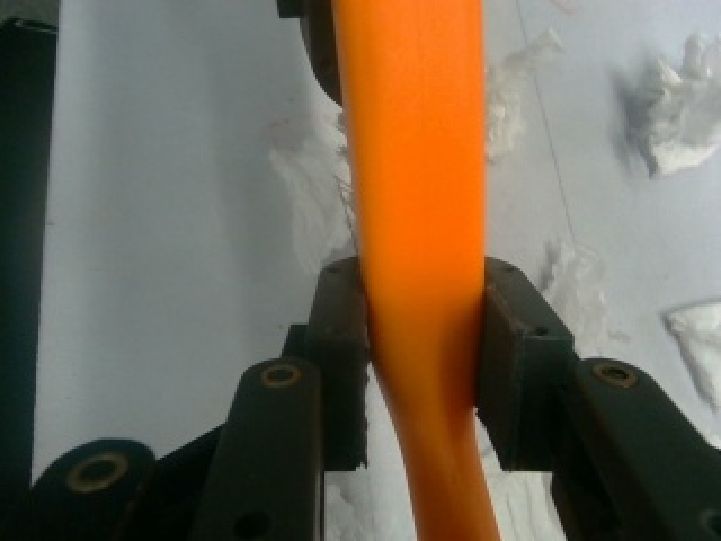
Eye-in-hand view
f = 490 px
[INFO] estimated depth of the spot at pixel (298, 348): 3.4 in
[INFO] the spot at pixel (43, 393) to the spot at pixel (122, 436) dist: 1.2 in
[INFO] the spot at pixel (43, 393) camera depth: 6.5 in
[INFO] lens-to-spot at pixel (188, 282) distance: 7.0 in
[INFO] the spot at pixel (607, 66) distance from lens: 8.5 in
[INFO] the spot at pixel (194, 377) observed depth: 6.7 in
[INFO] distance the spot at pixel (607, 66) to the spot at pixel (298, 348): 8.1 in
